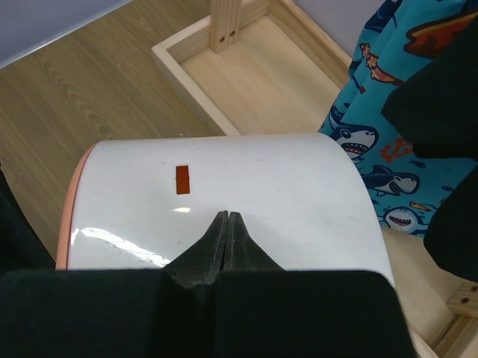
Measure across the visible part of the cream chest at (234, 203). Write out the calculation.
Physical span ≈ 16.7 cm
Endpoints: (67, 195), (373, 210)
Span in the image = √((373 − 67)² + (210 − 195)²) = 306 px
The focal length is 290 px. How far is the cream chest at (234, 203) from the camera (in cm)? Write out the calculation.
Distance = focal length × physical span / span in the image = 290 × 16.7 / 306 = 15.8 cm
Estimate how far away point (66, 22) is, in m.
0.487
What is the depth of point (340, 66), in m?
0.456
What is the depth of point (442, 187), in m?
0.283
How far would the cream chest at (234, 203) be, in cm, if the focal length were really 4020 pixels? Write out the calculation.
Distance = focal length × physical span / span in the image = 4020 × 16.7 / 306 = 219.4 cm
